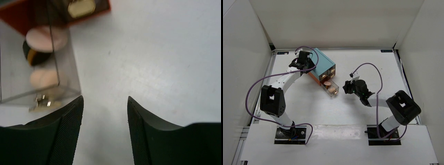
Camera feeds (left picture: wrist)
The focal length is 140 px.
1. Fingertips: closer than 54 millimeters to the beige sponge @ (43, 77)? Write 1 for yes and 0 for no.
0
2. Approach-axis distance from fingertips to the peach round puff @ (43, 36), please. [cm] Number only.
10.4
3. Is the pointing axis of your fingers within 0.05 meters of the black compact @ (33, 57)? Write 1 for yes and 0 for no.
0
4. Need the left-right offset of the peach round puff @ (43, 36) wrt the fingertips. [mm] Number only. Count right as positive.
-97
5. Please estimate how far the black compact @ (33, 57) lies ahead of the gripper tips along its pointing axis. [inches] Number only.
3.2
